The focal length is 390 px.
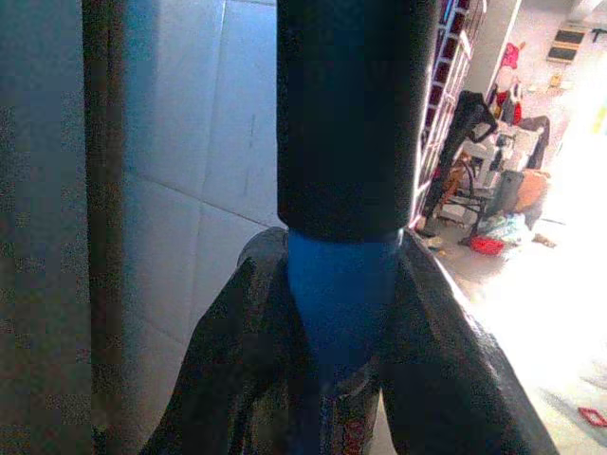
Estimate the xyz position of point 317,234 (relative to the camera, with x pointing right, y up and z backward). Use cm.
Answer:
(0.2, -0.2, -6.1)

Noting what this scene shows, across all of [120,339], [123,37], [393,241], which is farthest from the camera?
[120,339]

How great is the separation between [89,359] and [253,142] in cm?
38.7

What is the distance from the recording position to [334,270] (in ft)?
0.204

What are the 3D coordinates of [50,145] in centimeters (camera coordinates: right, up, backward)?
(-25.0, 7.8, -38.4)

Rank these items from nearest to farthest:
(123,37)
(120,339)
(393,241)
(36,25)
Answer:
(393,241)
(36,25)
(123,37)
(120,339)

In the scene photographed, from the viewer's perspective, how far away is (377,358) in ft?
0.233

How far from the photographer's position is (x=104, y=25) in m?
0.421

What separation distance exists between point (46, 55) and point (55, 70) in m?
0.015

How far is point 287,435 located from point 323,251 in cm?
3.1

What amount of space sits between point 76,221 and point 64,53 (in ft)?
0.578

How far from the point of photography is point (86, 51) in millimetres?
428

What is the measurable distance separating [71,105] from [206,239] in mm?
192

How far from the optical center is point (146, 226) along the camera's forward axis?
1.602ft

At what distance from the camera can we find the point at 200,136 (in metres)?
0.405

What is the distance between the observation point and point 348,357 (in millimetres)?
69

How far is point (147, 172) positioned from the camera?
0.461 meters

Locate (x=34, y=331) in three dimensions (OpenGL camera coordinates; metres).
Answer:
(-0.301, -0.121, -0.435)

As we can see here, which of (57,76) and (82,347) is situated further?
(82,347)

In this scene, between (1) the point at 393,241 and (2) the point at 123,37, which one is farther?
(2) the point at 123,37

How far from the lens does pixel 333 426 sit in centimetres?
7.4

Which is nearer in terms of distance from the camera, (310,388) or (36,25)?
(310,388)

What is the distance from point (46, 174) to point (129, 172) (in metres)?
0.098
